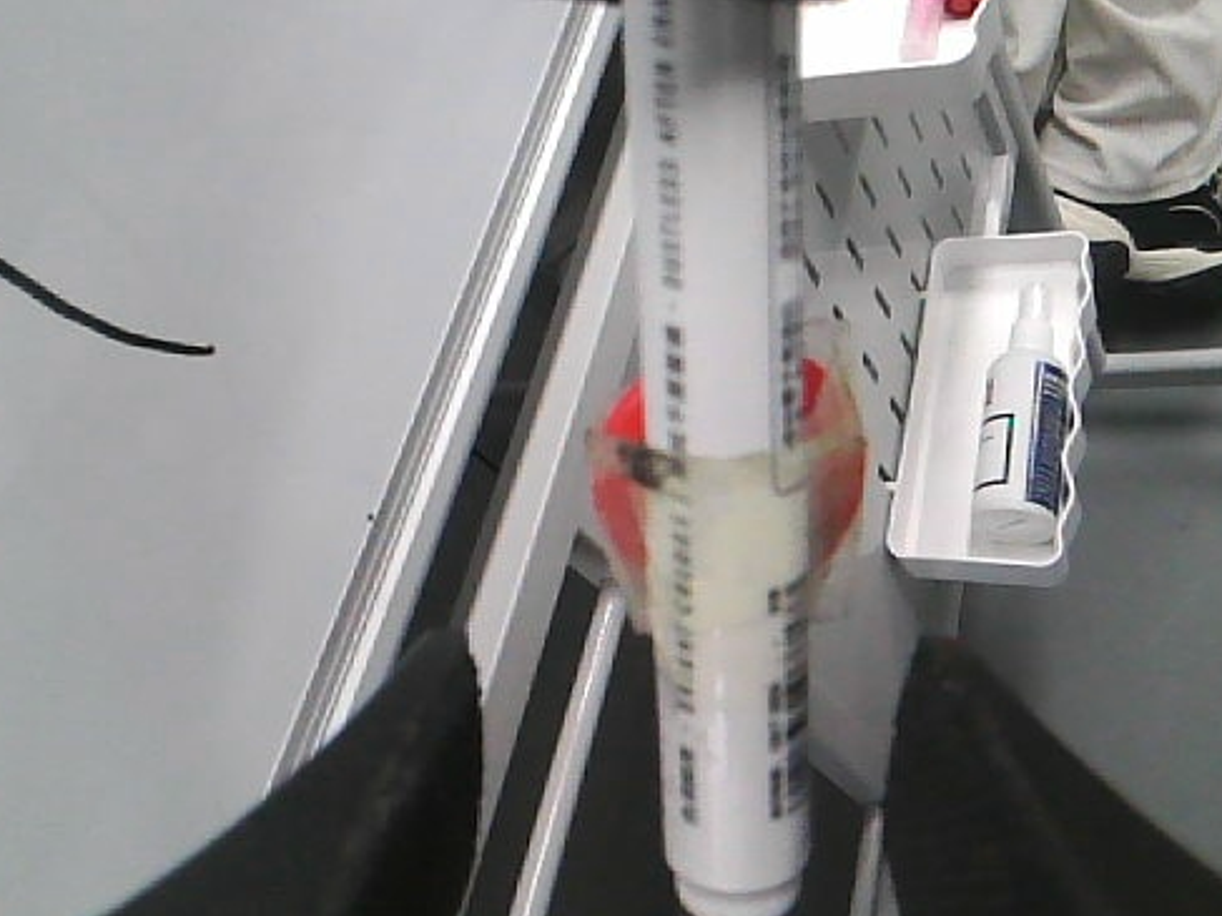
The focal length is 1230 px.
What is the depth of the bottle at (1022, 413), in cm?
59.3
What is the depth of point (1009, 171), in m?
0.837
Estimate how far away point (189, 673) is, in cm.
24.5
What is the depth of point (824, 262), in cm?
57.0
